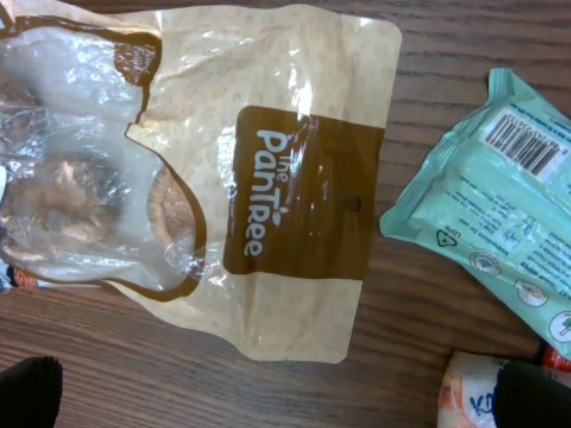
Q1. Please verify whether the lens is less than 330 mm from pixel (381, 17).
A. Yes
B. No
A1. A

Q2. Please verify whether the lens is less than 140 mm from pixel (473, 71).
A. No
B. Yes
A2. A

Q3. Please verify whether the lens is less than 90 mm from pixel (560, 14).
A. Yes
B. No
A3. B

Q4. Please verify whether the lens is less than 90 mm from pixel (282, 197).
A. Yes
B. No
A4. B

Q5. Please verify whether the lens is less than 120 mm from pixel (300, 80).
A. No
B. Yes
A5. A

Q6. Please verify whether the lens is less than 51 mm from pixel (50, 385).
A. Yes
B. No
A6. B

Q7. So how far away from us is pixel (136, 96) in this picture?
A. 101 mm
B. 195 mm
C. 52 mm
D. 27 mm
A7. B

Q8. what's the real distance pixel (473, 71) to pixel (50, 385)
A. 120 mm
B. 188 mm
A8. B

